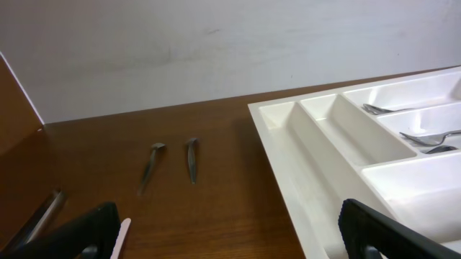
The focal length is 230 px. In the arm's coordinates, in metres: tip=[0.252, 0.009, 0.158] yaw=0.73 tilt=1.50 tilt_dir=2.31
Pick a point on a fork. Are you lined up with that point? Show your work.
Fork: pixel (431, 140)
Where the gripper would land, going straight down: below the picture
Offset right in the picture ~ 0.290 m
Offset up in the picture ~ 0.237 m
Picture right, in the arm's axes = (cos(yaw), sin(yaw)) = (cos(0.73), sin(0.73)) = (0.745, 0.667)
Picture up, in the arm's axes = (-sin(yaw), cos(yaw)) = (-0.667, 0.745)
Move = offset right * picture right + offset up * picture up = 0.290 * (0.745, 0.667) + 0.237 * (-0.667, 0.745) = (0.058, 0.370) m
New position = tip + move = (0.252, 0.009) + (0.058, 0.370) = (0.310, 0.379) m
Distance to move = sqrt(0.058**2 + 0.370**2) = 0.375 m
Lined up (within 0.02 m)? 0.375 >= 0.02, so no
